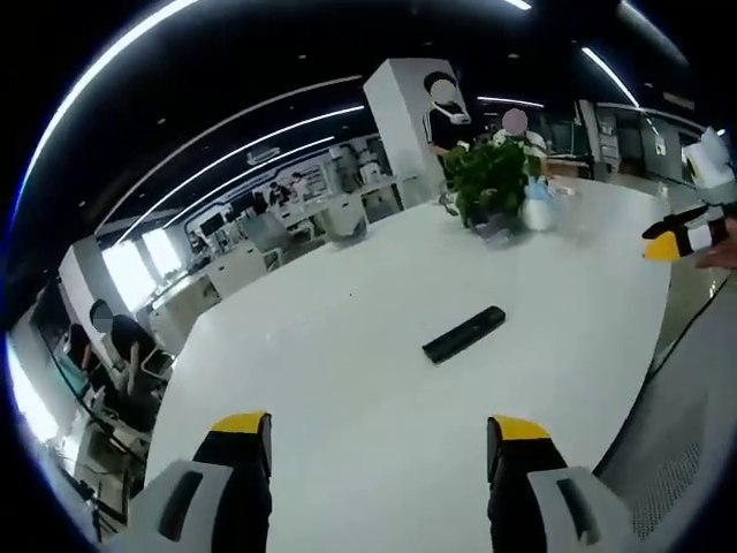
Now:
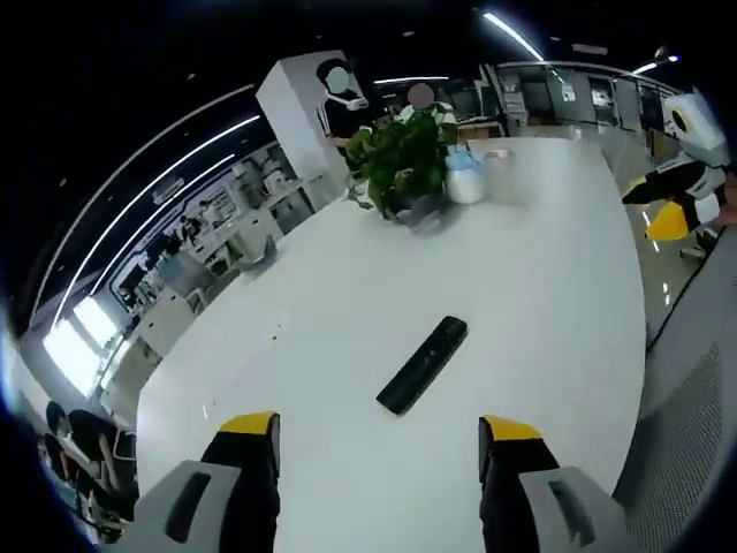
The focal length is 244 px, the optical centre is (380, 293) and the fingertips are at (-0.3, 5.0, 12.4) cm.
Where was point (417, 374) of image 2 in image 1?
[460, 337]
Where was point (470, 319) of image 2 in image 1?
[510, 313]
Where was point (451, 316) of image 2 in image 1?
[496, 306]
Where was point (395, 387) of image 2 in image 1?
[441, 342]
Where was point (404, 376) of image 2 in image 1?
[450, 336]
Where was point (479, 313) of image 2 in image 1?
[519, 311]
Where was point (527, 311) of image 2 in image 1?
[556, 319]
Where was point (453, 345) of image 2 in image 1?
[491, 326]
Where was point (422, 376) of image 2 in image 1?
[462, 340]
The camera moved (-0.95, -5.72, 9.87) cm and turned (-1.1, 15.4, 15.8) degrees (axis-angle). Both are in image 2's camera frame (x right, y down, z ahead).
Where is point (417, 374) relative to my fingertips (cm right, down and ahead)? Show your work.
Same point in image 1: (460, 337)
Lens distortion: small
Without the rotation = (460, 337) rotated by (1.1, -15.4, -15.8) degrees = (400, 317)
Parallax in y = 317 - 374 = -57 px
Pixels from centre = 317 - 293 = 24 px
Depth = (focal length · move down - pixels from centre · move ahead) / parallax = (244 · (-5.72) - 24 · 9.87) / (-57) = (-1395.68 - 236.88) / (-57) = -1632.56 / (-57) = 28.6 cm
Right of the camera ≈ 4.7 cm
Down from the camera ≈ 9.9 cm
Offset = (right, down, depth) - fingertips = (4.7, 9.9, 28.6) - (-0.3, 5.0, 12.4) = (5.0, 4.9, 16.2) cm
Is that point where the fingertips would close? no
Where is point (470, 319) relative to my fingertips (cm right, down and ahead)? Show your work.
Same point in image 1: (510, 313)
Lens distortion: too large to triangulate
Depth by eye ≈ 32.2 cm
Right of the camera ≈ 12.6 cm
Down from the camera ≈ 3.6 cm
Offset = (right, down, depth) - fingertips = (12.6, 3.6, 32.2) - (-0.3, 5.0, 12.4) = (12.9, -1.4, 19.8) cm
Is that point where the fingertips would close? no
